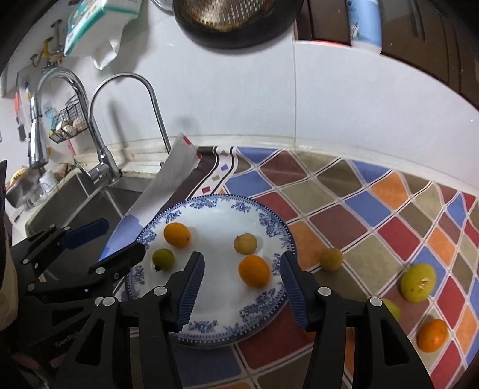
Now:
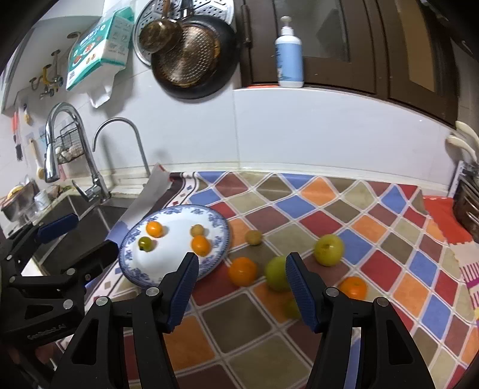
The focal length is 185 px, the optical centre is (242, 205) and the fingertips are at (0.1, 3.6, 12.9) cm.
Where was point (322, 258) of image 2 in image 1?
[414, 295]
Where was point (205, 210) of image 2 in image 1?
[252, 206]
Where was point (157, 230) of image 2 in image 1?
[181, 236]
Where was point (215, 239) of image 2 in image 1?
[274, 259]
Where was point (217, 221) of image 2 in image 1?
[274, 226]
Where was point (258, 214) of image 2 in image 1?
[327, 217]
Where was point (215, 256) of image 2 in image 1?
[279, 292]
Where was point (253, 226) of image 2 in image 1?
[324, 236]
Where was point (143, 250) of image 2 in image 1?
[160, 269]
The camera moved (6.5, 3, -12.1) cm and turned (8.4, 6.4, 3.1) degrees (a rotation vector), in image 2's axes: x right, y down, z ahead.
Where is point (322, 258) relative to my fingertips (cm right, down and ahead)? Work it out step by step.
Match in image 1: (414, 295)
Lens distortion: too large to triangulate
Depth by eye ≈ 24.1 cm
Right of the camera ≈ 11.5 cm
Down from the camera ≈ 7.5 cm
Offset = (right, down, depth) − fingertips = (11.5, 7.5, 24.1) − (0.1, 3.6, 12.9) = (11.4, 3.9, 11.2) cm
Is that point where the fingertips would close? no
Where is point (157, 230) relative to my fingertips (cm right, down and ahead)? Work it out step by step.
Match in image 1: (181, 236)
Lens distortion: small
Without the rotation = (181, 236) rotated by (-8.4, -6.4, -3.1) degrees = (157, 271)
Disparity in y = 271 − 230 = 41 px
Pixels from centre = 271 − 205 = 66 px
Depth = (focal length × move down − pixels from centre × move ahead) ÷ disparity = (185 × 3 − 66 × (-12.1)) ÷ 41 = (555 − (-798.6)) ÷ 41 = 1353.6 ÷ 41 = 33.0 cm
Right of the camera ≈ -16.4 cm
Down from the camera ≈ 4.7 cm
Offset = (right, down, depth) − fingertips = (-16.4, 4.7, 33.0) − (0.1, 3.6, 12.9) = (-16.5, 1.1, 20.1) cm
Is that point where the fingertips would close? no
